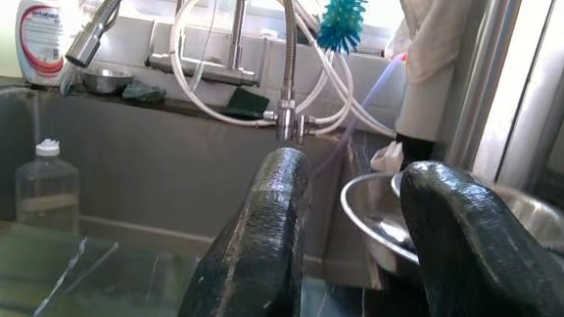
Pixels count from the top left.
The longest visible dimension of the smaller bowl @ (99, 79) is 0.075m.
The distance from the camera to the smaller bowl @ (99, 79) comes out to 0.637m.
